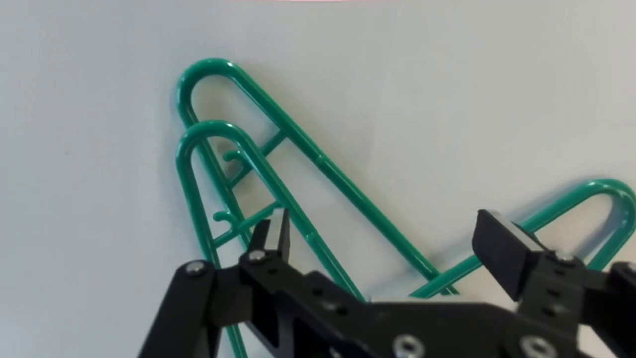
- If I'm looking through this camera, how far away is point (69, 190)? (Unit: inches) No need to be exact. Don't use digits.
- nine inches
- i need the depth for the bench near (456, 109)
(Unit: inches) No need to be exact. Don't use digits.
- eight inches
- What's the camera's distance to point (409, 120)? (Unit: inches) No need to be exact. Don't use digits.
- eight inches
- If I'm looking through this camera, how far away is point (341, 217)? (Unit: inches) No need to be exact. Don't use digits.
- eight inches
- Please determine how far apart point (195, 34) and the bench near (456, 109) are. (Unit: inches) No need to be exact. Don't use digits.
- six inches
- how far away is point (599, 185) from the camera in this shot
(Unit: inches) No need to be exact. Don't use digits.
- eight inches
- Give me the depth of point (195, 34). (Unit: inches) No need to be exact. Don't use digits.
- eight inches
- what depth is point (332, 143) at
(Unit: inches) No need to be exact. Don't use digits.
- eight inches
